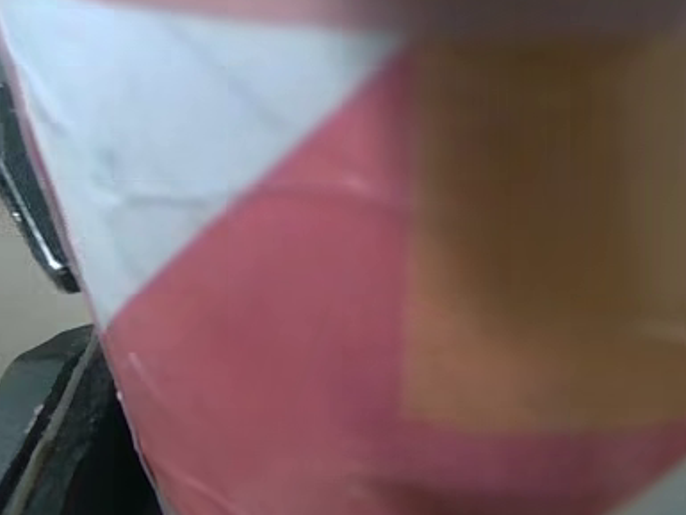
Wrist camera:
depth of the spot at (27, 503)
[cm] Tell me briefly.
5.8 centimetres from the camera.
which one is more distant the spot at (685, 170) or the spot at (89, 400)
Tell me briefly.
Looks like the spot at (89, 400).
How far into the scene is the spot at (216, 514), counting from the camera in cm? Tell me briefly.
The camera is 6.0 centimetres from the spot at (216, 514).
